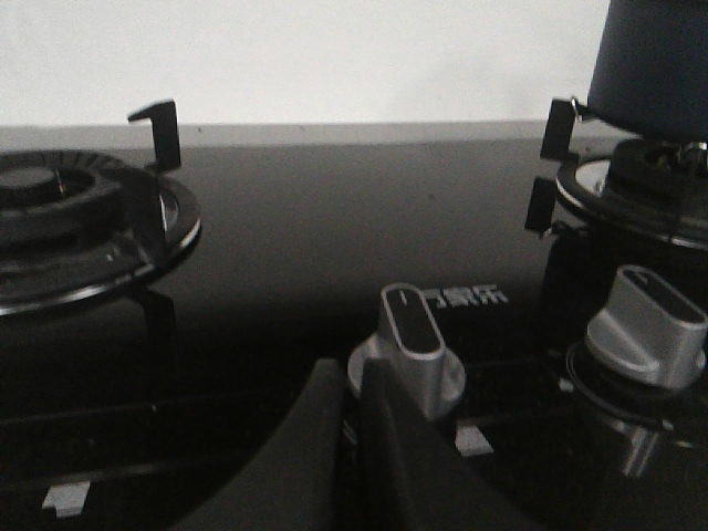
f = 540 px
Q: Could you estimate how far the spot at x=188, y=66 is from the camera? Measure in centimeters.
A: roughly 52.8 cm
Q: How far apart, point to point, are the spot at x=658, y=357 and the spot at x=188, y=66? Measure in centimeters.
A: roughly 47.4 cm
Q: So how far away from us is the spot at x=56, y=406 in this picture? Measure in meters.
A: roughly 0.200 m
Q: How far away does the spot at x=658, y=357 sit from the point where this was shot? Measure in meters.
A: roughly 0.199 m
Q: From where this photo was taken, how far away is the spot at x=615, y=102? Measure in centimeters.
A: roughly 34.8 cm
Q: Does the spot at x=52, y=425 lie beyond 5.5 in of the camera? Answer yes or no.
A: yes
